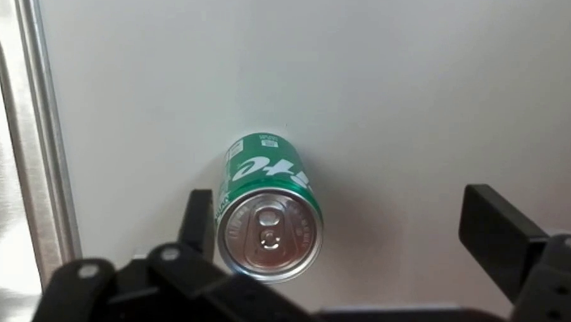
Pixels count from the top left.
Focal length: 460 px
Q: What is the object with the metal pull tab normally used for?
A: It is normally used for holding a drink.
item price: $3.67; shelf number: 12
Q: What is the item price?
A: The item price is $3.67.
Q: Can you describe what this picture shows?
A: A green drink can with a silver top is on a plain pale surface, with the open black jaws of a gripper in the foreground and a metal edge on the left.
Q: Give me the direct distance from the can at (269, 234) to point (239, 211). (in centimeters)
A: approximately 2.0cm
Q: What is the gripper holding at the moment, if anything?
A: The gripper isn't holding anything; its black jaws are open.
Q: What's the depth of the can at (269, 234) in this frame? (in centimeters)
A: approximately 23.9cm
